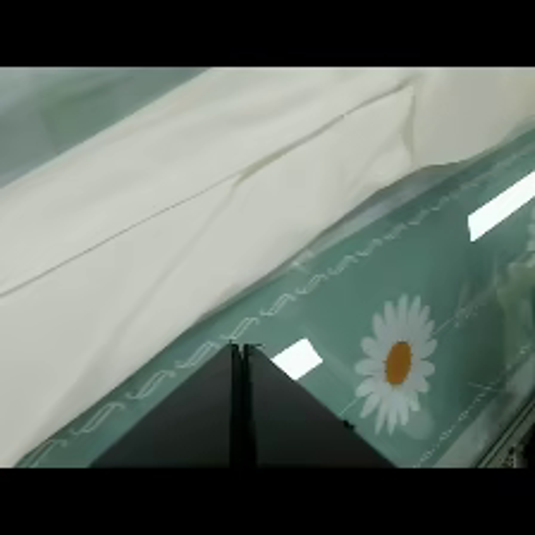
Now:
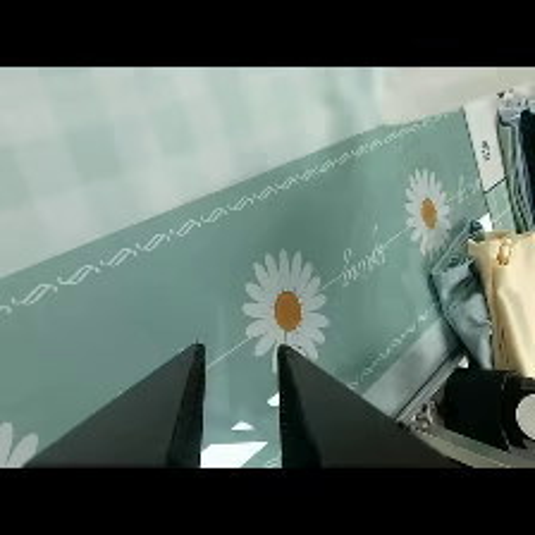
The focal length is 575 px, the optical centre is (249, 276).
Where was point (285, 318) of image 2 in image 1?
[395, 372]
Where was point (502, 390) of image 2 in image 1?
out of view
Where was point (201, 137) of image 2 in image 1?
[341, 173]
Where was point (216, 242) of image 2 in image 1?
[339, 295]
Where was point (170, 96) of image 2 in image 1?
[315, 126]
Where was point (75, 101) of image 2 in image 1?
[214, 145]
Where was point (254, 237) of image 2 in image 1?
[377, 284]
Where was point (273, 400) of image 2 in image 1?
hidden
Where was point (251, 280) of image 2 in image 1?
[368, 334]
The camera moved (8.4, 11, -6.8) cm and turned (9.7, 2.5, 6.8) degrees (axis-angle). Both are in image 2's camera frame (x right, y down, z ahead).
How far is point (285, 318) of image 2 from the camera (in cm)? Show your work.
In image 1: (395, 372)
Lens distortion: small
Corrected for the turn = (395, 372) rotated by (-9.7, -2.5, -6.8) degrees = (390, 457)
Shift in y = 457 - 318 = 139 px
Pixels from centre = 457 - 276 = 181 px
Depth = (focal length * move down - pixels from centre * move ahead) / shift = (575 * 11 - 181 * (-6.8)) / 139 = (6325 - (-1230.8)) / 139 = 7555.8 / 139 = 54.4 cm
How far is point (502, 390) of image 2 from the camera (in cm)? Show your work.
In image 1: out of view, so can't triangulate
Depth by eye ~ 66.0 cm
